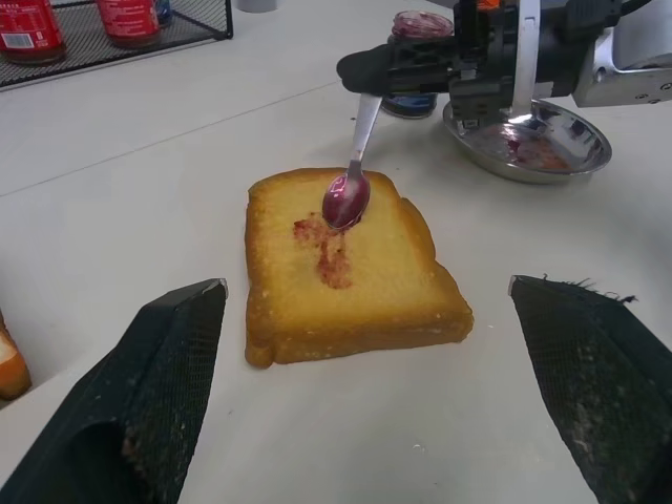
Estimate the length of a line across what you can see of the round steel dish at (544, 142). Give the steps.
Physical span ~ 12.6 cm
Edges: (458, 142), (608, 142)
Span in the image = 608 - 458 = 150 px
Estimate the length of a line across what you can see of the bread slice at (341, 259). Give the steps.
Physical span ~ 10.5 cm
Edges: (248, 272), (434, 248)
Span in the image = sqrt((434 - 248)**2 + (272 - 248)**2) = 188 px
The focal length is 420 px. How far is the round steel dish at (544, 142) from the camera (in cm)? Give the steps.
Distance = focal length * physical span / span in the image = 420 * 12.6 / 150 = 35.3 cm
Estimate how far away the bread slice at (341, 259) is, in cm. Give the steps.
Distance = focal length * physical span / span in the image = 420 * 10.5 / 188 = 23.5 cm
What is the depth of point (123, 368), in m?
0.062
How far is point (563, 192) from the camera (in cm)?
33.1
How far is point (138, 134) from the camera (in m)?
0.322
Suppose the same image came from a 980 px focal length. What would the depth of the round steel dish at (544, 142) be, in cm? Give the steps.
Distance = focal length * physical span / span in the image = 980 * 12.6 / 150 = 82.3 cm
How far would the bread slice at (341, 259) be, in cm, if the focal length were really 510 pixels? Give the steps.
Distance = focal length * physical span / span in the image = 510 * 10.5 / 188 = 28.5 cm
